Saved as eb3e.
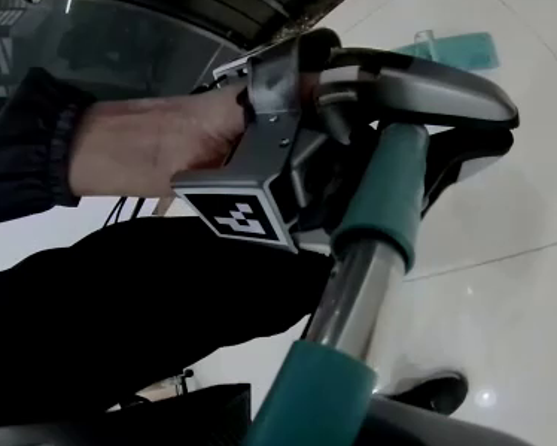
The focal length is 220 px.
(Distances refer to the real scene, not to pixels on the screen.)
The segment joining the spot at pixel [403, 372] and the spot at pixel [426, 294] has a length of 20.4 centimeters.
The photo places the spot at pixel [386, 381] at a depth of 45.4 centimeters.
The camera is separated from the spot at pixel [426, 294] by 43.7 centimeters.
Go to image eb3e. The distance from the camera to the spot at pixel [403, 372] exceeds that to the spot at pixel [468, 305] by 6.1 centimeters.
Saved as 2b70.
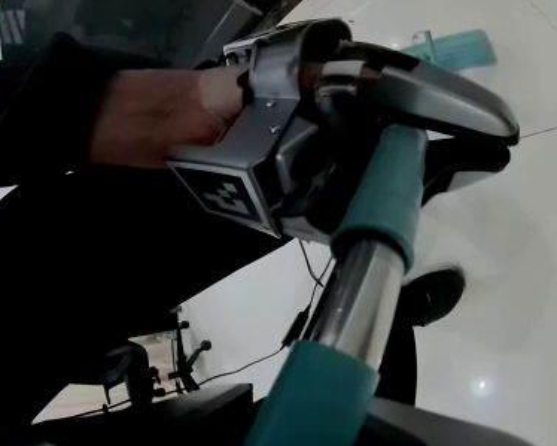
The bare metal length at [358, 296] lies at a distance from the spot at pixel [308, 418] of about 4.4 centimeters.
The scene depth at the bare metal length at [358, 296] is 7.4 centimeters.
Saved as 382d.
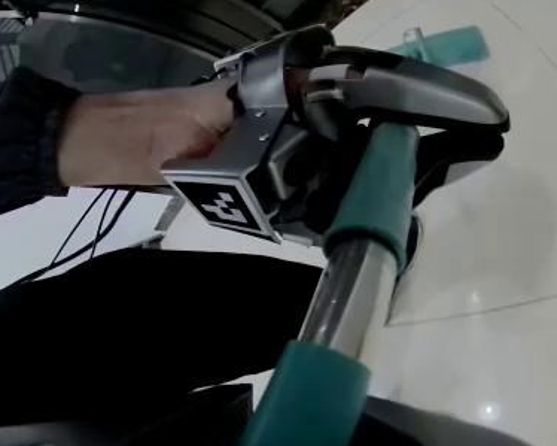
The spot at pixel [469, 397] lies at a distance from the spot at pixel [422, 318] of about 20.3 centimeters.
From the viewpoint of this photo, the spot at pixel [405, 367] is 40.6 centimeters away.
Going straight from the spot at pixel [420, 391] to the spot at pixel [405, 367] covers 6.7 centimeters.
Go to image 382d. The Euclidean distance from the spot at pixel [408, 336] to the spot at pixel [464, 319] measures 12.6 centimeters.
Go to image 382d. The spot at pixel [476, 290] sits 35.3 centimeters from the camera.
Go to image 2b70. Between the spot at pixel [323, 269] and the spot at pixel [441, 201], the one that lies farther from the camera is the spot at pixel [323, 269].
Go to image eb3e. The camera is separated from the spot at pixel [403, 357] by 44.0 centimeters.
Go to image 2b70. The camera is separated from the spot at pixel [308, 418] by 5.0 centimeters.
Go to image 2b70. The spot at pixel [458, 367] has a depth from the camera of 34.4 centimeters.
